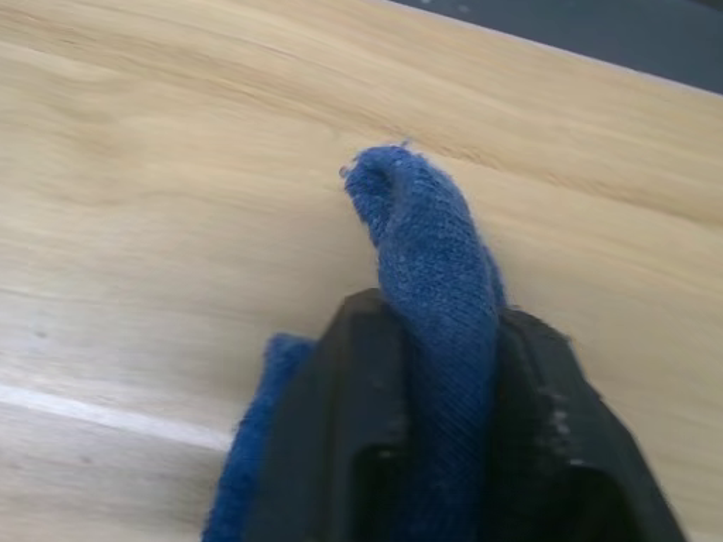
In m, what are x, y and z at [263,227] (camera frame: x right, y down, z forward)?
(-0.020, -0.009, 0.115)

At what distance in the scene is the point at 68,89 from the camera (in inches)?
4.79

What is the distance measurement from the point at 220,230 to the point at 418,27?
0.221 ft

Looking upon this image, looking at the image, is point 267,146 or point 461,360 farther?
point 267,146

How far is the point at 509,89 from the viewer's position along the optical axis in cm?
13.1

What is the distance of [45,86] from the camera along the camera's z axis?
0.122 meters

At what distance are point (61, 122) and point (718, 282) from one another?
0.485ft

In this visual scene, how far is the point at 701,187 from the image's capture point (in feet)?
0.422

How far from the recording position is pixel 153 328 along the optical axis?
103 mm

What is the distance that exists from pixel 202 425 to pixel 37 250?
0.152ft

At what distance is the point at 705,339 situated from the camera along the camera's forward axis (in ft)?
0.387

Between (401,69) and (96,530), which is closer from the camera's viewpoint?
(96,530)

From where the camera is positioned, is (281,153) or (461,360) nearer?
(461,360)

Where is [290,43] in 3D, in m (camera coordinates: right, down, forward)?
(-0.016, -0.052, 0.128)

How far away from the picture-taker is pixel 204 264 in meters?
0.110

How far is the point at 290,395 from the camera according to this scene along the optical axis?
7.6cm

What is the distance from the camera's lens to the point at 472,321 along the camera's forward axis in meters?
0.079

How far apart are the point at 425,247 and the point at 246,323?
4.1 centimetres

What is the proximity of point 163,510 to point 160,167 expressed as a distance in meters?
0.066

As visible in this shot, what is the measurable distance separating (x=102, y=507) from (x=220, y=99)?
0.274 ft

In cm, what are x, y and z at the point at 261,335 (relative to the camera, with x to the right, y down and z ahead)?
(-1.9, 1.2, 10.6)
